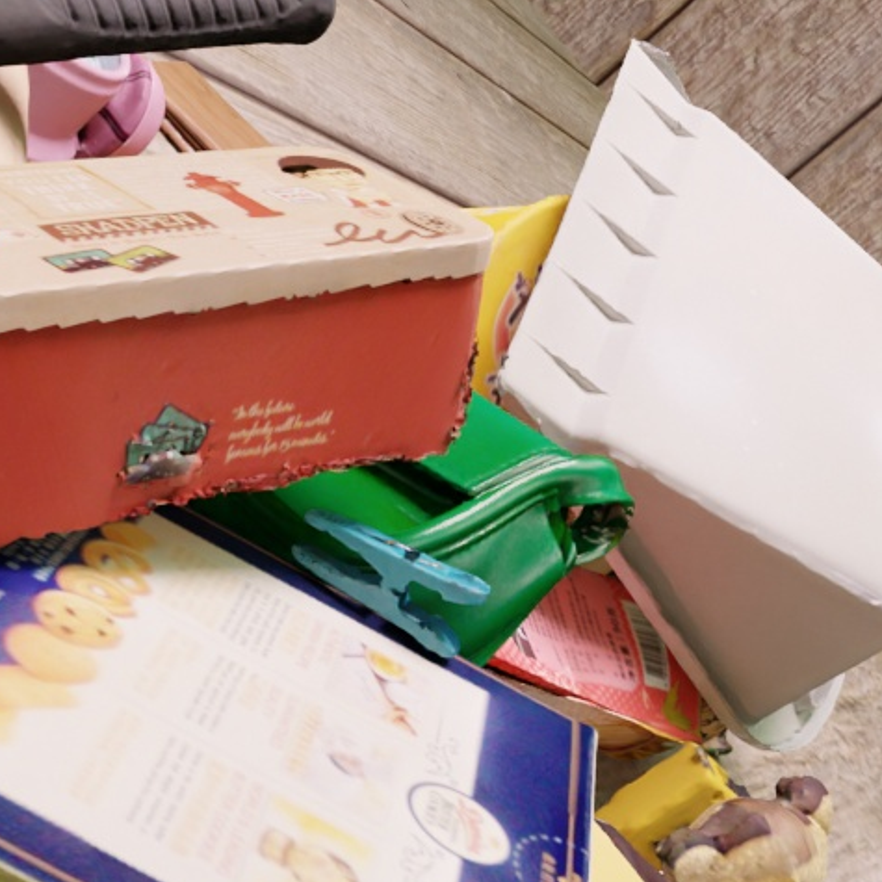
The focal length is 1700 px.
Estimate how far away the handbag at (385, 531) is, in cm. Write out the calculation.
Edge pixels: (192, 505), (630, 517)
Real size ≈ 14.1 cm
Apparent size = √((630 − 192)² + (517 − 505)²) = 438 px
Distance = focal length × real size / apparent size = 1700 × 14.1 / 438 = 54.7 cm
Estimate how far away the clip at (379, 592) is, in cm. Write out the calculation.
Edge pixels: (303, 515), (484, 603)
Real size ≈ 5.5 cm
Apparent size = √((484 − 303)² + (603 − 515)²) = 201 px
Distance = focal length × real size / apparent size = 1700 × 5.5 / 201 = 46.5 cm
